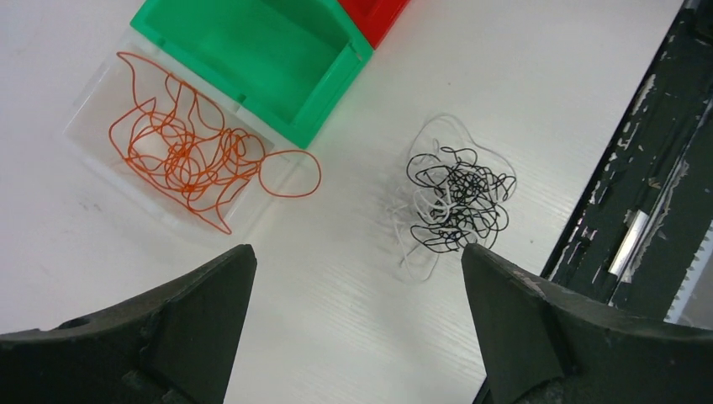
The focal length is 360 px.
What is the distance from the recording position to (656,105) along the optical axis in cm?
36.6

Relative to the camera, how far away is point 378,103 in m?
0.381

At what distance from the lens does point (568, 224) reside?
0.367m

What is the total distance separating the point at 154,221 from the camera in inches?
15.24

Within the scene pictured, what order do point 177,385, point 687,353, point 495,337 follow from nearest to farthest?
point 687,353, point 177,385, point 495,337

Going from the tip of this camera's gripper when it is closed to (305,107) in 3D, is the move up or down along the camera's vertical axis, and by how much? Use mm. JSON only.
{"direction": "up", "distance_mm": 108}

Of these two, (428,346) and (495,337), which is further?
(428,346)

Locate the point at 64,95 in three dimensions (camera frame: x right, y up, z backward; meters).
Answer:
(-0.331, 0.119, -0.399)

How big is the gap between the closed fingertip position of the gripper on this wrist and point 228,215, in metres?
0.236

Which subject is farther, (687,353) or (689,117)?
(689,117)

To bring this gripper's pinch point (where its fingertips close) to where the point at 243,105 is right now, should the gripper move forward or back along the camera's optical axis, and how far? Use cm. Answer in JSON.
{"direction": "forward", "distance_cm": 15.9}

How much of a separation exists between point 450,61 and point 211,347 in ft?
1.185

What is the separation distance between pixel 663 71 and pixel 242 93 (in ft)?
1.367

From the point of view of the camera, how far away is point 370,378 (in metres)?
0.368

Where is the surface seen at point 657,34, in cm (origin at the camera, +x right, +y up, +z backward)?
(30.5, 17.3, -37.1)

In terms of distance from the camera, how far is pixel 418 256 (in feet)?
1.219

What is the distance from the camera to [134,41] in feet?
1.037

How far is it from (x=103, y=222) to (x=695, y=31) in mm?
649

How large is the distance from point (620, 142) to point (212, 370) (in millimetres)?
418

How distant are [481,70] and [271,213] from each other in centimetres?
26.5

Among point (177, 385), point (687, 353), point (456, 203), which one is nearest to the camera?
point (687, 353)

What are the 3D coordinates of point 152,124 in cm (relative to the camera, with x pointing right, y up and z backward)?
(-22.5, 8.5, -38.6)

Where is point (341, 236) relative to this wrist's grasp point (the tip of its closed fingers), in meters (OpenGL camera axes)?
(-0.019, -0.016, -0.227)

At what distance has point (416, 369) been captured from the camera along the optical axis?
36.6 centimetres

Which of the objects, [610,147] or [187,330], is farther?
[610,147]

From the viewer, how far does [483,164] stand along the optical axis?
1.222ft

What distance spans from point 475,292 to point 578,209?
0.974 feet
